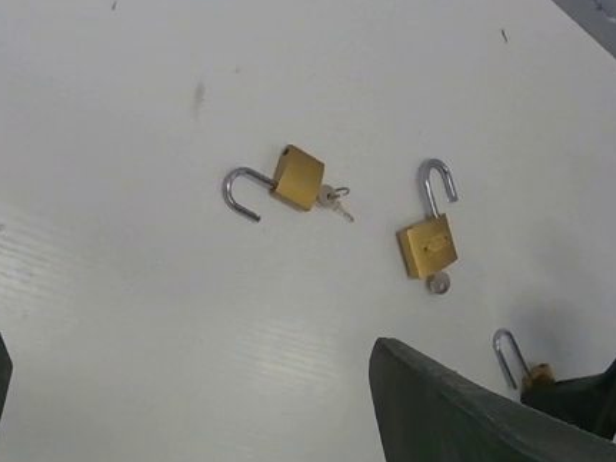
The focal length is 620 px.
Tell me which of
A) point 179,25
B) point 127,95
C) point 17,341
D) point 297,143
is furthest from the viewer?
point 297,143

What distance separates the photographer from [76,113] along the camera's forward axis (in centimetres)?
34.9

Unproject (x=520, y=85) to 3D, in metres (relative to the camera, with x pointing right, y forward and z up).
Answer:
(0.189, 0.608, 0.131)

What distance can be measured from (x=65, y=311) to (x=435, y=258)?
0.944 ft

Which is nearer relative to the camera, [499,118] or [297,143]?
[297,143]

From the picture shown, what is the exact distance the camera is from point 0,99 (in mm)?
323

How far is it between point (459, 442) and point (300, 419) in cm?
34.5

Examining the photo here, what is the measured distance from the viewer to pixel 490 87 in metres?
0.581

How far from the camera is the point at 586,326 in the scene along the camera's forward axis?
645 mm

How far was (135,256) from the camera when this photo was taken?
36.3 centimetres

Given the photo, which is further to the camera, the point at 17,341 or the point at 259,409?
the point at 259,409

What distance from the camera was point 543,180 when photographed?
0.619m

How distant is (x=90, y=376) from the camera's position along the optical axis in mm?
339

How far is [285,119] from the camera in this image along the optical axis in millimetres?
442

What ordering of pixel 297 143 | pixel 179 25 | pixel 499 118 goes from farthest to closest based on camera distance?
pixel 499 118 > pixel 297 143 > pixel 179 25

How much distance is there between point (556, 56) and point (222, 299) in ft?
1.428

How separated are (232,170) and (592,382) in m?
0.330

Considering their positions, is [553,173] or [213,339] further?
[553,173]

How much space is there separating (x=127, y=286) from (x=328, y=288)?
0.153 metres

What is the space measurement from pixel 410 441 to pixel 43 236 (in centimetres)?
27.1

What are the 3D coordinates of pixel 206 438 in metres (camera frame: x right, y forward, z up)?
(-0.064, 0.381, -0.132)

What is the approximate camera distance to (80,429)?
0.332 meters

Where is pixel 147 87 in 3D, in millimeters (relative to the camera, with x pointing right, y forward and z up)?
(-99, 379, 88)
